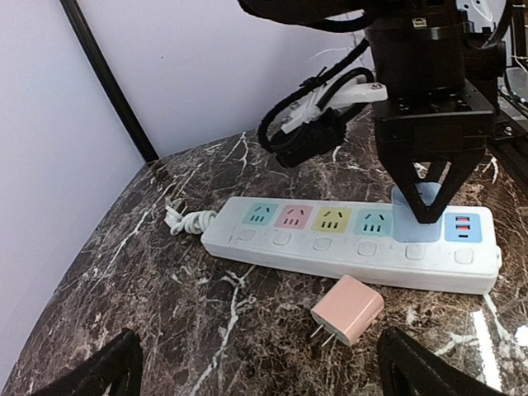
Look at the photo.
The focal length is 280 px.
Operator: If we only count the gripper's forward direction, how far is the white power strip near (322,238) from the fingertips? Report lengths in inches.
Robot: ~6.1 in
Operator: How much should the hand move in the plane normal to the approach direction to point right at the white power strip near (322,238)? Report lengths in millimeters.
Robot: Right: 56 mm, then down: 49 mm
